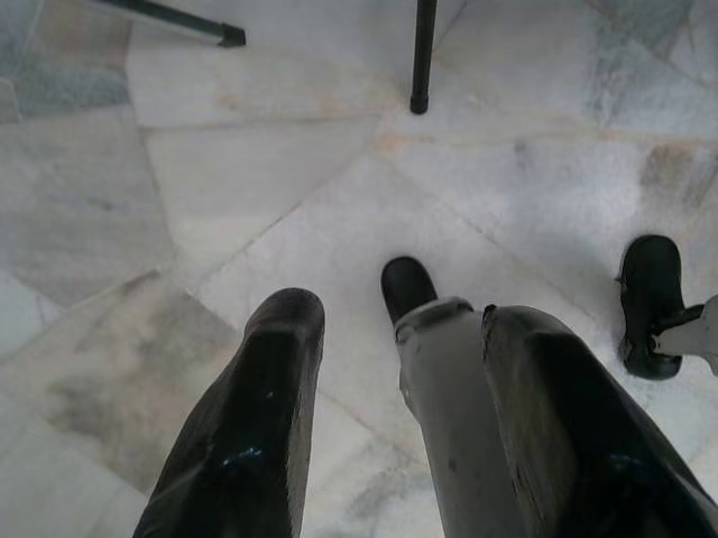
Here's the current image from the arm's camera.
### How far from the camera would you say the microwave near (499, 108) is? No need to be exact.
There isn't a microwave in this view.

### Say the depth of the point at (110, 409). No need to be exact.
26 inches

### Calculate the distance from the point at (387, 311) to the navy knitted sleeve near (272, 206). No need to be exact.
I don't see any navy knitted sleeve in this image.

### Find the marble floor. Give the pixel, then the depth in inches.
(202, 191), 25 inches

